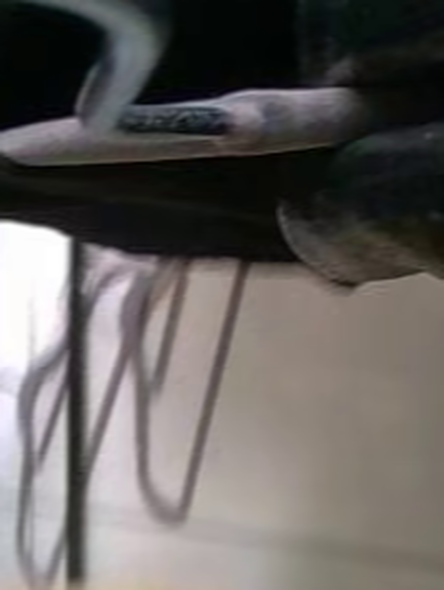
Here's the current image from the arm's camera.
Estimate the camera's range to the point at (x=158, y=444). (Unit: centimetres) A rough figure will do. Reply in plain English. Close to 93 centimeters.
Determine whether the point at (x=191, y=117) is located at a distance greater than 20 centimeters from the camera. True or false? False.
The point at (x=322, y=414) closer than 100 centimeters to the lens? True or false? True.
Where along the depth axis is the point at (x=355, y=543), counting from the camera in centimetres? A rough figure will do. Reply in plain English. I'd estimate 85 centimeters.
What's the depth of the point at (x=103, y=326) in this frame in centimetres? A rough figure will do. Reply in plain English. Close to 97 centimeters.
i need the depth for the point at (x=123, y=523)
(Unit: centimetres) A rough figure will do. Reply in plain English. Estimated at 95 centimeters.
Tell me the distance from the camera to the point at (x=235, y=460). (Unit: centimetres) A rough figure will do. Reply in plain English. Its depth is about 90 centimeters.
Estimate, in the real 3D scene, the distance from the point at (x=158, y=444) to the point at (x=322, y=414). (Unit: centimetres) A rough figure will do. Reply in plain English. It comes to 18 centimeters.
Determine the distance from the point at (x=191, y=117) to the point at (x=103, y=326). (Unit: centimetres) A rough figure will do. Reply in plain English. Approximately 90 centimeters.
